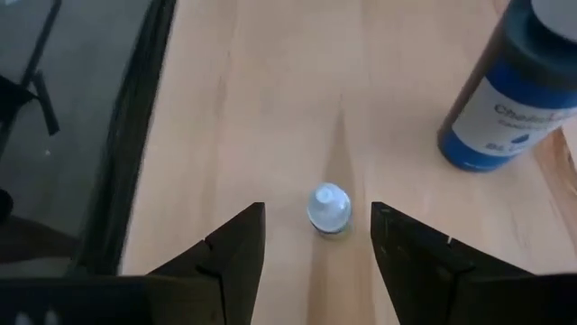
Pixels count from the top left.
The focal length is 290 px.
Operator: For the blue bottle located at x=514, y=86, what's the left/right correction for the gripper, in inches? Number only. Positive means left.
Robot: -2.2
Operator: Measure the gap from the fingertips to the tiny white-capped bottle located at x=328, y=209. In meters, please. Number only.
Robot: 0.003
